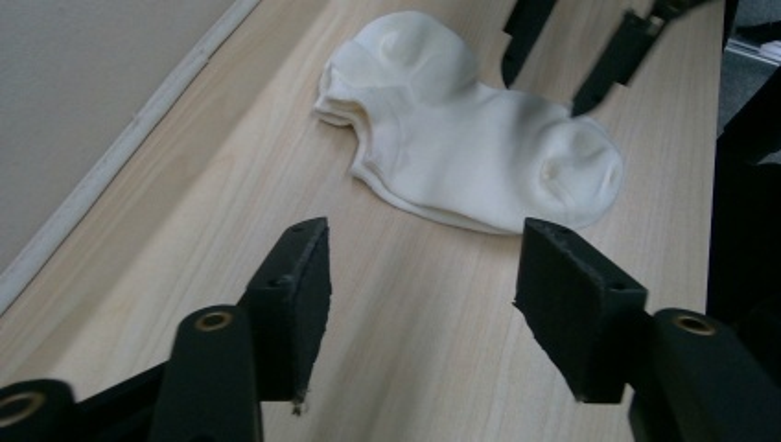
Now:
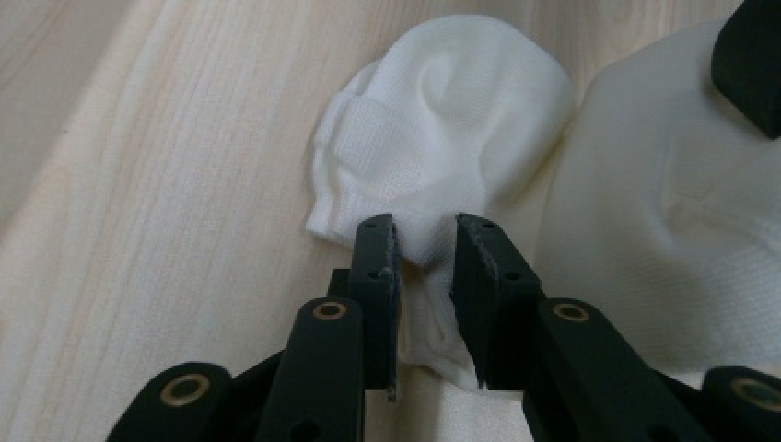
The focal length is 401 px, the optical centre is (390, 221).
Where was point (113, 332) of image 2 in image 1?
[284, 174]
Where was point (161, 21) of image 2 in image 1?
[329, 30]
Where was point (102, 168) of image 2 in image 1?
[289, 96]
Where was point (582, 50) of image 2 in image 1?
[576, 71]
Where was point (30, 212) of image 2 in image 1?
[252, 111]
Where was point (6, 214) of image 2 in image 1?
[241, 111]
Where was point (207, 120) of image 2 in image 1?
[347, 80]
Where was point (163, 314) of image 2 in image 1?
[311, 169]
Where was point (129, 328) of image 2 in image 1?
[292, 173]
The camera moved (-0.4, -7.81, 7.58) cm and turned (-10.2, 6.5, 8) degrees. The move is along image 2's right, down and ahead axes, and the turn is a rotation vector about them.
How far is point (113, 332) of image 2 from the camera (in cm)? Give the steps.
Match in image 1: (284, 174)
Lens distortion: small
Corrected for the turn = (284, 174) rotated by (10.2, -6.5, -8) degrees = (218, 116)
Shift in y = 116 - 332 = -216 px
Pixels from centre = 116 - 221 = -105 px
Depth = (focal length * move down - pixels from centre * move ahead) / shift = (401 * (-7.81) - (-105) * 7.58) / (-216) = (-3131.81 - (-795.9)) / (-216) = -2335.91 / (-216) = 10.8 cm
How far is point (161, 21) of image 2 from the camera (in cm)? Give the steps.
Match in image 1: (329, 30)
Lens distortion: small
Corrected for the turn = (329, 30) rotated by (10.2, -6.5, -8) degrees = (236, -59)
Shift in y = -59 - 21 = -80 px
Pixels from centre = -59 - 221 = -280 px
Depth = (focal length * move down - pixels from centre * move ahead) / shift = (401 * (-7.81) - (-280) * 7.58) / (-80) = (-3131.81 - (-2122.4)) / (-80) = -1009.41 / (-80) = 12.6 cm
